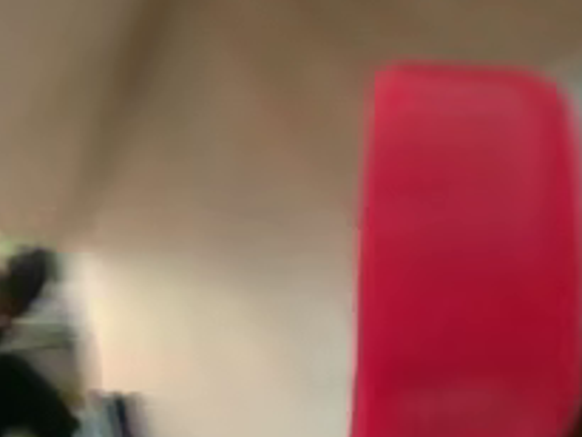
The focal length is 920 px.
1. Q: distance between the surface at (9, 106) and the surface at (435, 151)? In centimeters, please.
90.7 centimeters
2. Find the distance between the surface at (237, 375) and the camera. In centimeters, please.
52.2 centimeters
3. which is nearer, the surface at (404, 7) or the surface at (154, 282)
the surface at (404, 7)
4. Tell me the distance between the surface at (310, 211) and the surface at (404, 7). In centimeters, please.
11.5 centimeters
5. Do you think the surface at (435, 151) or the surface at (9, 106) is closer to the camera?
the surface at (435, 151)
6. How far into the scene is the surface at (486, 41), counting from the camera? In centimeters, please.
36.7 centimeters
